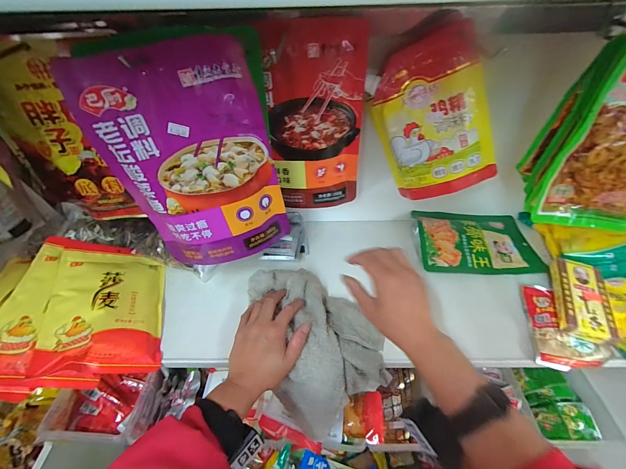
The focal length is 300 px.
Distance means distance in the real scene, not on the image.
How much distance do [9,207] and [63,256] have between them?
17.4cm

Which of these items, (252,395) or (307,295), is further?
(307,295)

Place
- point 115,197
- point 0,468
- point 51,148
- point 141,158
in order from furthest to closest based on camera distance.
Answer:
point 0,468, point 115,197, point 51,148, point 141,158

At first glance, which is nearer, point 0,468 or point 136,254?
point 136,254

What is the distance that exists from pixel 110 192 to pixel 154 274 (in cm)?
15.5

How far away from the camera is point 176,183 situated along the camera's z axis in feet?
1.245

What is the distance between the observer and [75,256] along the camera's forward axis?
49.6 cm

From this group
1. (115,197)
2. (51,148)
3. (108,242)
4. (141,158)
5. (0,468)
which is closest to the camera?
(141,158)

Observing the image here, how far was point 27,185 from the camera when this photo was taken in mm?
400

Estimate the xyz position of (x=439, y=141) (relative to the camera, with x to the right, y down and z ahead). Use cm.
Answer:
(17.1, -12.6, 40.6)

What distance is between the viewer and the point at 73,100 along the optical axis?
0.313m

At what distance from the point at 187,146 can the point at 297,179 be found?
18.6cm

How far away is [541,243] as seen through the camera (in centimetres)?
55.6

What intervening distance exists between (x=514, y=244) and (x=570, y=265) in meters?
0.119

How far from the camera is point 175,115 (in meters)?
0.336

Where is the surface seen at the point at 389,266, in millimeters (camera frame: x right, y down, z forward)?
(90, 37, 352)

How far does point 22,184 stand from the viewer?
39.8 cm

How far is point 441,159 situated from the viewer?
415mm

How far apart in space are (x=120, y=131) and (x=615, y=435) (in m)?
0.925

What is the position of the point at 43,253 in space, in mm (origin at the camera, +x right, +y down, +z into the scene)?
(-448, 31, 497)

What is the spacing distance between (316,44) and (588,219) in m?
0.405

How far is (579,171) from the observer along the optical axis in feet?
1.136

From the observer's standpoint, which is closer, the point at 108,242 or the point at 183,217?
the point at 183,217
